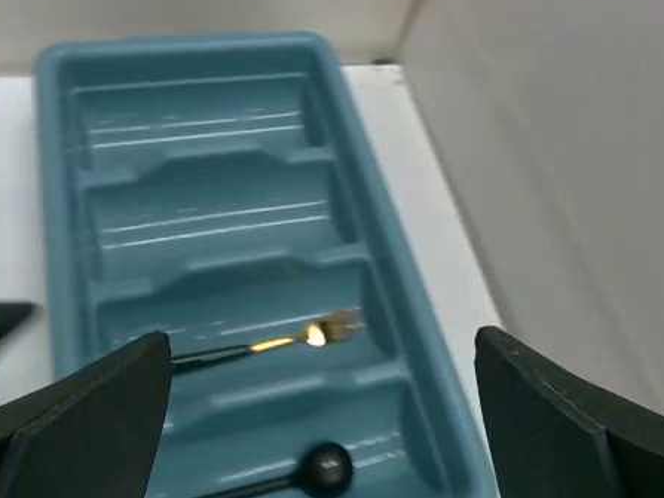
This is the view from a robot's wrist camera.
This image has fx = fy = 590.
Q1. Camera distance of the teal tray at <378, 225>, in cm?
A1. 53.8 cm, roughly.

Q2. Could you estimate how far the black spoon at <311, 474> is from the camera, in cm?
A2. I'd estimate 47.1 cm.

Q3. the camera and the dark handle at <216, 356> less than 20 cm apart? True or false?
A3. false

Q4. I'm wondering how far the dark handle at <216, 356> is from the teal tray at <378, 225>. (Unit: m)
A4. Best guess: 0.187 m.

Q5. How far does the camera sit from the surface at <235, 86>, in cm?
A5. Approximately 64.5 cm.

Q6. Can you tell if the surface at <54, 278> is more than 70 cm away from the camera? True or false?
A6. false

